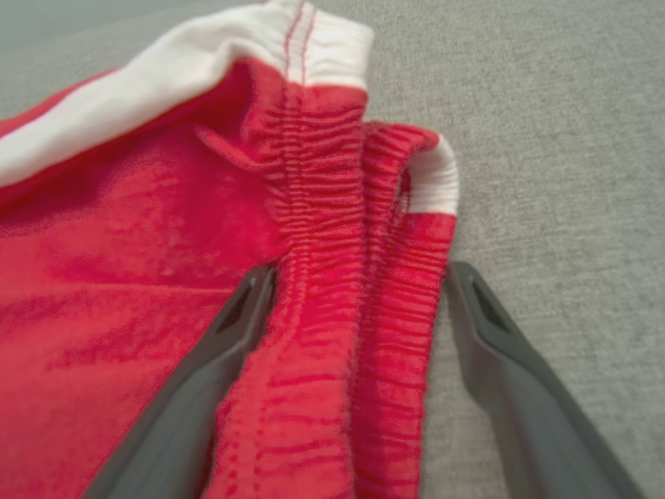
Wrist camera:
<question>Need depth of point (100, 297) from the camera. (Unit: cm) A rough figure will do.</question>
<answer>roughly 11cm</answer>
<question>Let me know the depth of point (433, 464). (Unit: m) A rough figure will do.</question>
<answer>roughly 0.08m</answer>
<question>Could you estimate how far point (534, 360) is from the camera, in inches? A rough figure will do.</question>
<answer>roughly 3in</answer>
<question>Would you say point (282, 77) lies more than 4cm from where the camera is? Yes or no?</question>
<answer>yes</answer>
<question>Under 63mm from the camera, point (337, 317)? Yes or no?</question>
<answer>no</answer>
